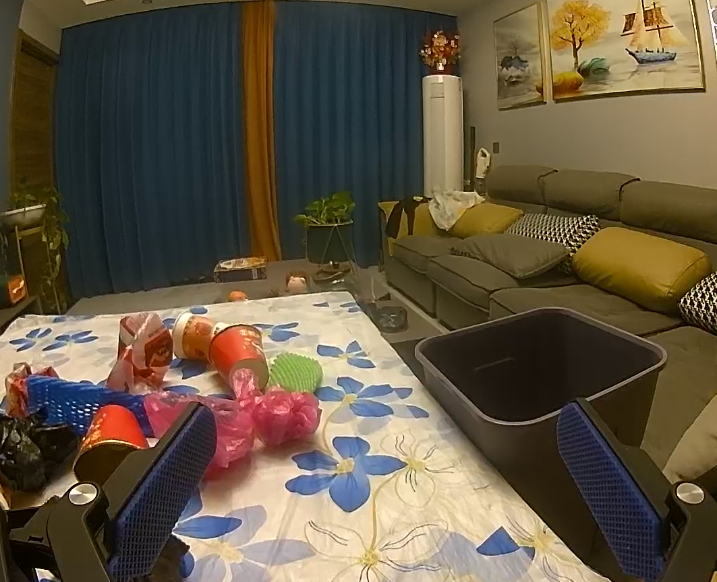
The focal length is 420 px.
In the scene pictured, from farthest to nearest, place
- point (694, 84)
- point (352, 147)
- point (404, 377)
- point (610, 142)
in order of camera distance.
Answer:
1. point (352, 147)
2. point (610, 142)
3. point (694, 84)
4. point (404, 377)

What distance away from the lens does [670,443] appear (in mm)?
617

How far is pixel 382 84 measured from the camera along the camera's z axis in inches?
135.27

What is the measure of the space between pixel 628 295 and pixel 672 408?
0.89m

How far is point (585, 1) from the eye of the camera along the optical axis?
1877 millimetres

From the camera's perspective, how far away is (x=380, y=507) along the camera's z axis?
1.023 ft

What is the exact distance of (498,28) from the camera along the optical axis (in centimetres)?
282.6

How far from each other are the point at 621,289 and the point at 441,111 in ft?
7.80

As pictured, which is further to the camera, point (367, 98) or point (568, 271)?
point (367, 98)

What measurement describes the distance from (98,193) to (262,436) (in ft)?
11.58

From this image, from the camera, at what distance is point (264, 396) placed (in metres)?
0.39

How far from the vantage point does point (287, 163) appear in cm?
343.2

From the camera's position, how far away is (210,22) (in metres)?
2.88

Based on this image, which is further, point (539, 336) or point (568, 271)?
point (568, 271)

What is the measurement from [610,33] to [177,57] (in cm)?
326.1

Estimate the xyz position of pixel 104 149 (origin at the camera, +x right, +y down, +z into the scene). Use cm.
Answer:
(-217.4, -119.1, 293.5)

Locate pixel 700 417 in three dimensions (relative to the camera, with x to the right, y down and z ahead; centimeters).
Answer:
(58.2, 22.1, 51.2)
